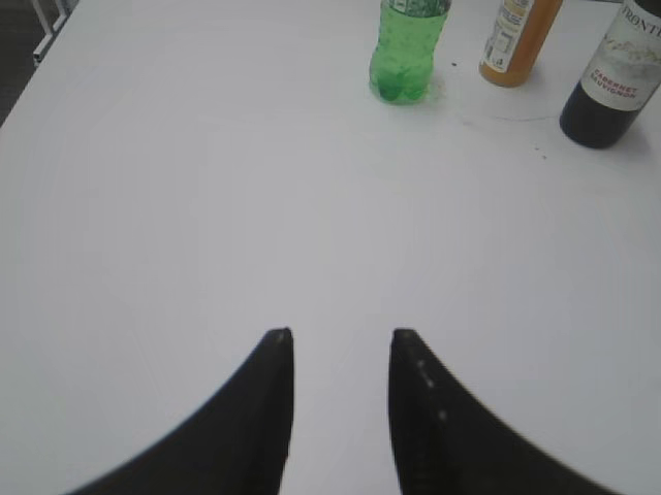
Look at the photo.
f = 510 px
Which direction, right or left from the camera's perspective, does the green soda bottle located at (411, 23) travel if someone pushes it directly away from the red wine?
left

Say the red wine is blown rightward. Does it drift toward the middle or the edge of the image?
the edge

